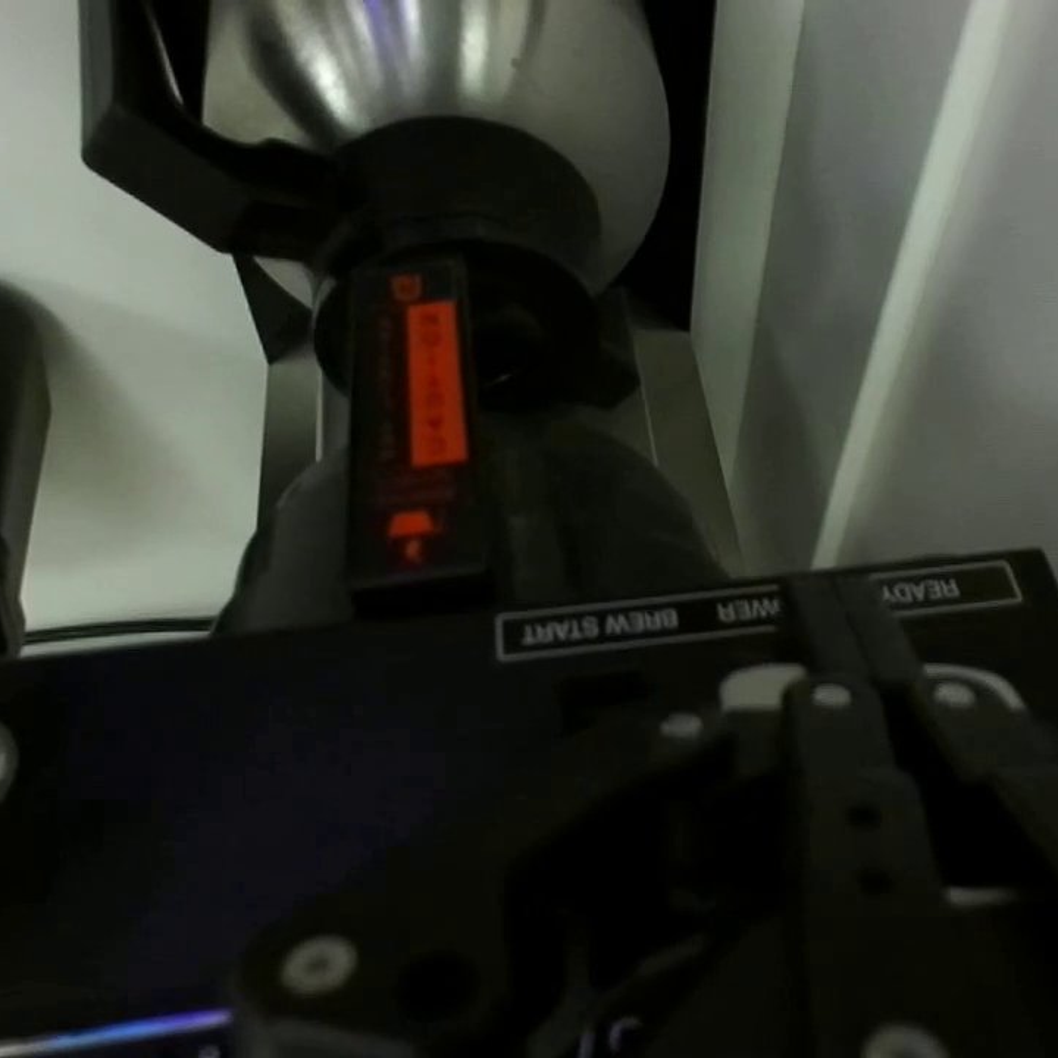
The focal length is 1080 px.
<question>Is the black-and-orange tag small enough across to fit a 0.97 centimeters opening?</question>
<answer>No</answer>
<question>In this picture, how far from the camera is the black-and-orange tag? Tell me briefly.</question>
<answer>Looks like 20.2 centimeters.</answer>
